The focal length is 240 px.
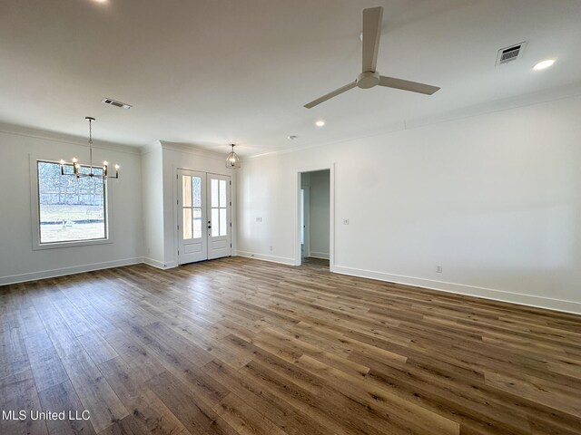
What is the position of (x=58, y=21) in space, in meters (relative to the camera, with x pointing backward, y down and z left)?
(-1.89, -1.57, 1.85)

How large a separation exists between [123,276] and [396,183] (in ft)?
18.9

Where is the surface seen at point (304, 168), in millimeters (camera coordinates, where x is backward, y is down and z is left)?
(-5621, -1176, -334)

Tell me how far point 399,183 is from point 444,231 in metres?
1.10

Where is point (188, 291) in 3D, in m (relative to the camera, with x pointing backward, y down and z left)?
(-4.03, 1.26, 1.74)

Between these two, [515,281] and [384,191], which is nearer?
[515,281]

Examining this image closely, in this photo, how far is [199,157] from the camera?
6.14 meters

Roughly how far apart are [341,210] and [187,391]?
4040 mm

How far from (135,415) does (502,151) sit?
5.18 m

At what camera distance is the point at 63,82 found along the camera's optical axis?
2.80m

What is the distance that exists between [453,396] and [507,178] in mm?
3247

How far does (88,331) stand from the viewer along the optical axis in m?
2.73

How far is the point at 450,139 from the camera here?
12.7 ft

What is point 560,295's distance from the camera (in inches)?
126

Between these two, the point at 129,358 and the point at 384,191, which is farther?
the point at 384,191

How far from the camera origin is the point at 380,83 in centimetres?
204

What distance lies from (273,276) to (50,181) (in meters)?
5.00

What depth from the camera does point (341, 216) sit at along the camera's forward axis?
5078mm

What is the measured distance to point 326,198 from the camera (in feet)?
22.5

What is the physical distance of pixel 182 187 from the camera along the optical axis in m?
5.79

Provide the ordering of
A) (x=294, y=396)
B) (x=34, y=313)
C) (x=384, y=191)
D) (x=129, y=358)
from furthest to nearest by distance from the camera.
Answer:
(x=384, y=191), (x=34, y=313), (x=129, y=358), (x=294, y=396)

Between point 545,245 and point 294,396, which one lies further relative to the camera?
point 545,245

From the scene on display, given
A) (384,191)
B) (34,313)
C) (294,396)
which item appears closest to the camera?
(294,396)
